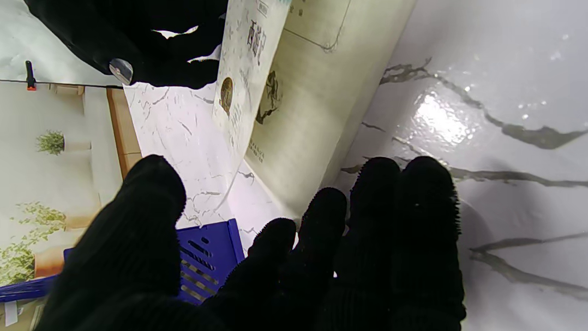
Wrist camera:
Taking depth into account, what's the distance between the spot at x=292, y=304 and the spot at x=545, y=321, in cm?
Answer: approximately 7.4 cm
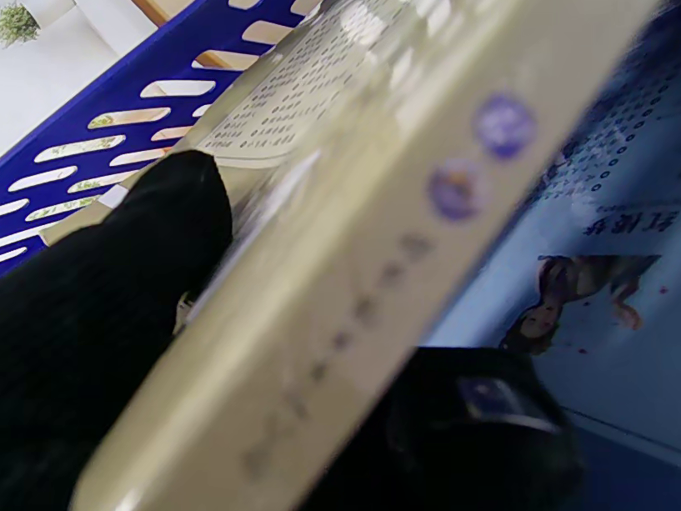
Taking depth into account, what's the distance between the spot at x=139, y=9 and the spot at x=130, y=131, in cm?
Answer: approximately 58.3 cm
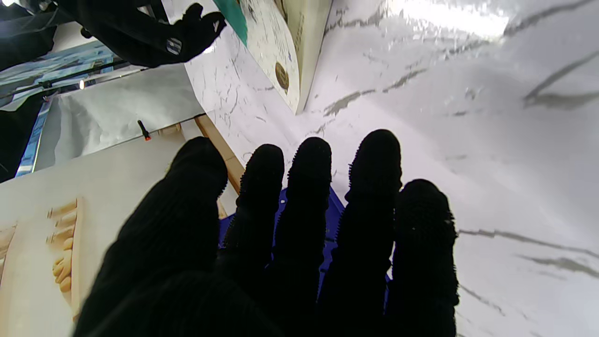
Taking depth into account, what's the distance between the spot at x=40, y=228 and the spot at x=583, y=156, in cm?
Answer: approximately 118.1 cm
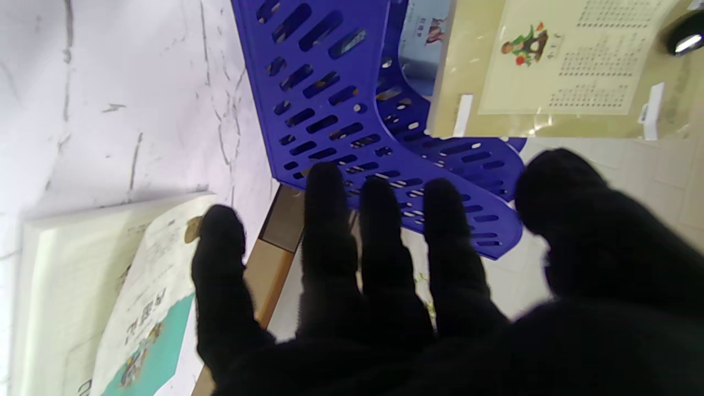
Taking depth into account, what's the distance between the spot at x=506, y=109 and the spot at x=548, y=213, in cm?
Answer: approximately 25.0 cm
